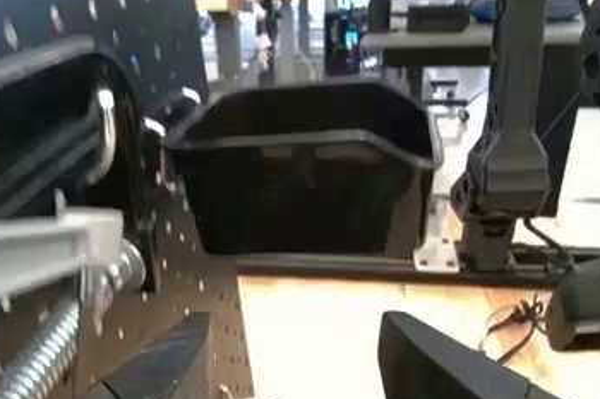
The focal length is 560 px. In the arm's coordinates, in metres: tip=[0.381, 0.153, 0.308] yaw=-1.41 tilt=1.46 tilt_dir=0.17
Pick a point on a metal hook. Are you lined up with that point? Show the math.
Metal hook: at (105, 125)
Spot straight below the gripper: below the picture
Gap right in the picture ≈ -0.055 m
Gap up in the picture ≈ 0.081 m
Picture right, in the arm's axes = (cos(yaw), sin(yaw)) = (cos(-1.41), sin(-1.41)) = (0.160, -0.987)
Picture up, in the arm's axes = (-sin(yaw), cos(yaw)) = (0.987, 0.160)
Move = gap right * picture right + gap up * picture up = -0.055 * (0.160, -0.987) + 0.081 * (0.987, 0.160) = (0.071, 0.067) m
Target = tip + move = (0.381, 0.153) + (0.071, 0.067) = (0.452, 0.220) m
Distance to move = sqrt(0.071^2 + 0.067^2) = 0.098 m
Lined up (within 0.02 m)? 0.098 >= 0.02, so no
